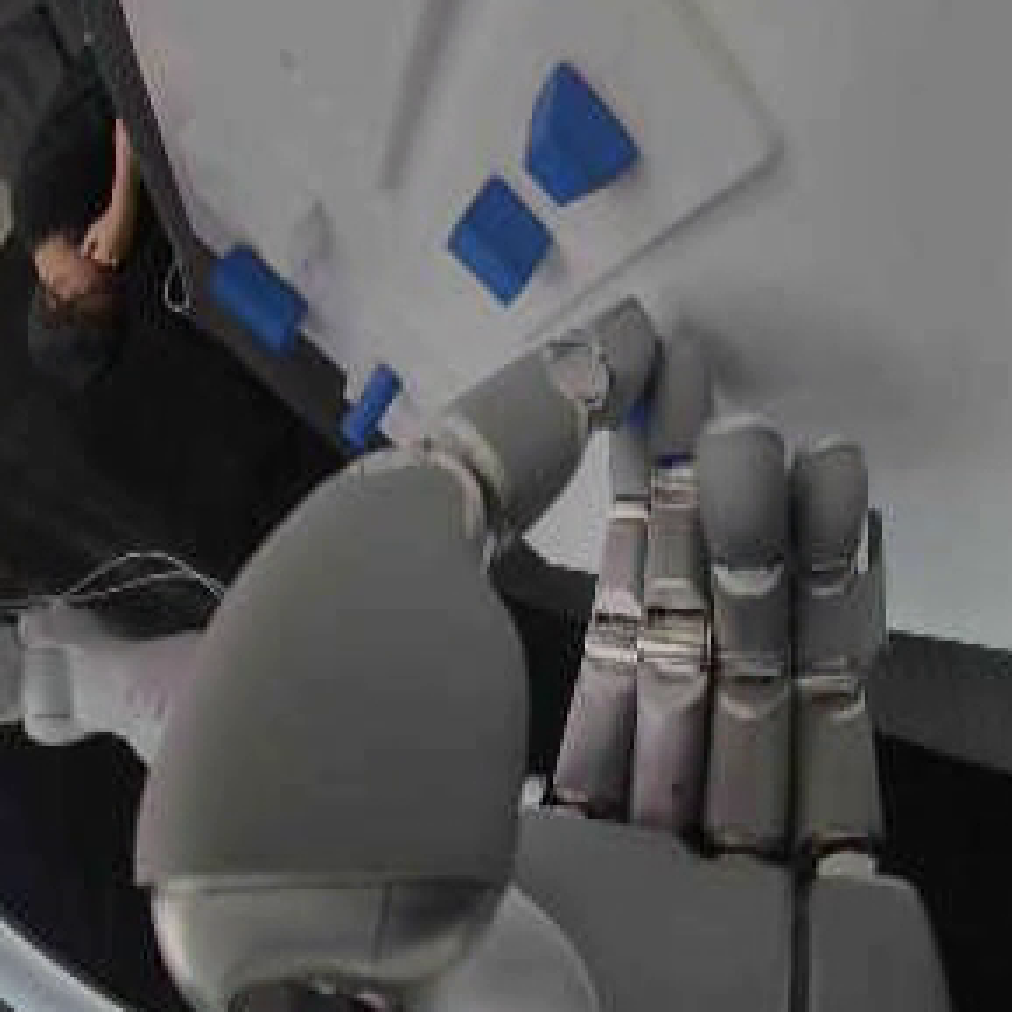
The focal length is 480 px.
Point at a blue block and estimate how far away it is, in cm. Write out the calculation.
Position in the image: (576, 145)
Edge pixels: (536, 101), (605, 184)
Size in pixels = sqrt((605 - 536)^2 + (184 - 101)^2) = 108 px
Actual size: about 1.8 cm
Distance from the camera = focal length * actual size / size in pixels = 480 * 1.8 / 108 = 8.0 cm
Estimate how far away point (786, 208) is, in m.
0.08
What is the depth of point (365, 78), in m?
0.10
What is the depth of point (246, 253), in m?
0.25
